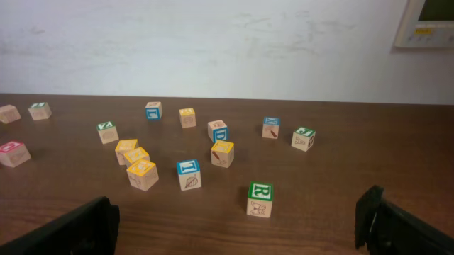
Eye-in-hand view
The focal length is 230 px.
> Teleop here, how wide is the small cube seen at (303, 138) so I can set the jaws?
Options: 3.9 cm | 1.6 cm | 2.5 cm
3.9 cm
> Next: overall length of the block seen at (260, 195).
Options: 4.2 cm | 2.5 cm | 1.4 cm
4.2 cm
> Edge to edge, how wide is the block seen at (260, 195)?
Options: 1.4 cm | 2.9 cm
2.9 cm
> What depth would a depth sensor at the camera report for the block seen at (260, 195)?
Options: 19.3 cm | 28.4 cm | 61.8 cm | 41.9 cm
28.4 cm
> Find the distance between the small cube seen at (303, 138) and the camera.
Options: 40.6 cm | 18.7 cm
40.6 cm
